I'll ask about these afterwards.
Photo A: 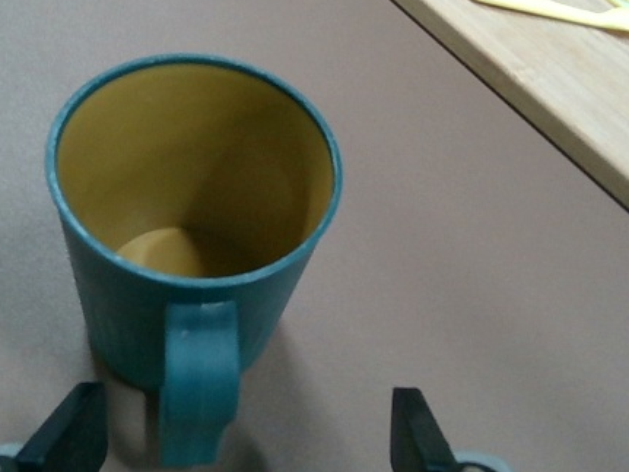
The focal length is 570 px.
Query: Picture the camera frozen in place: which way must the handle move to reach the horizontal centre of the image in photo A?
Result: right
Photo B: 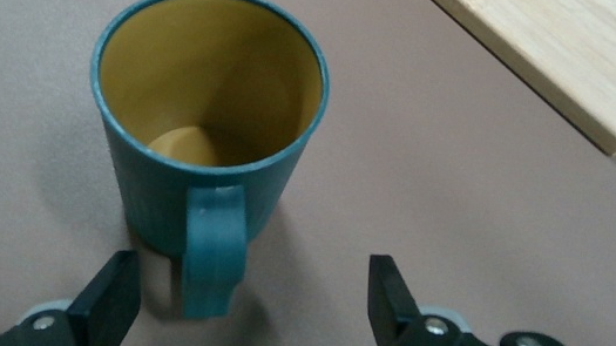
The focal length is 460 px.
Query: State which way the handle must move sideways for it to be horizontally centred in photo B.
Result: right
